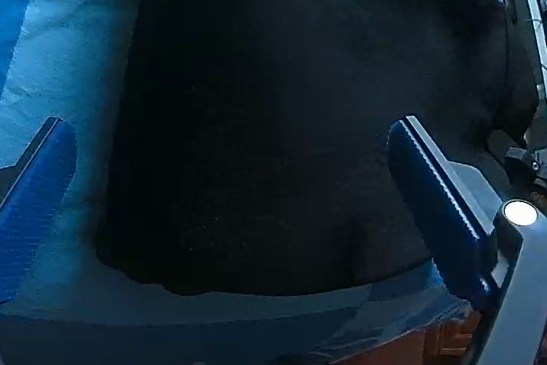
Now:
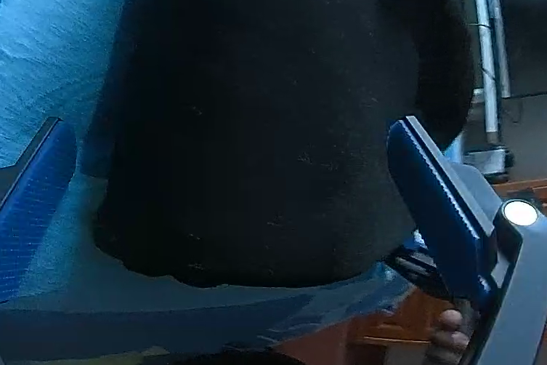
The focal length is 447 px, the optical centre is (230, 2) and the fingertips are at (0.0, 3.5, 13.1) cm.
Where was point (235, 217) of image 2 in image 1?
[241, 228]
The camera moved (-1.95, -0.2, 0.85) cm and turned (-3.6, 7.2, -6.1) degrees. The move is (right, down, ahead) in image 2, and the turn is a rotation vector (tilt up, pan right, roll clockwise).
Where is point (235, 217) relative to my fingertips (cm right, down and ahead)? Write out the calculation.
Match in image 1: (241, 228)
Lens distortion: noticeable, but triangulation still works here
Without the rotation = (241, 228) rotated by (3.6, -7.2, 6.1) degrees = (163, 192)
Shift in x = 163 − 235 = -72 px
Pixels from centre = 163 − 230 = -67 px
Depth = (focal length × move right − pixels from centre × move ahead) / shift = (447 × (-1.95) − (-67) × 0.85) / (-72) = (-871.65 − (-56.95)) / (-72) = -814.7 / (-72) = 11.3 cm
Right of the camera ≈ 0.1 cm
Down from the camera ≈ 5.9 cm
Offset = (right, down, depth) − fingertips = (0.1, 5.9, 11.3) − (0.0, 3.5, 13.1) = (0.1, 2.4, -1.8) cm
Between the fingers? no
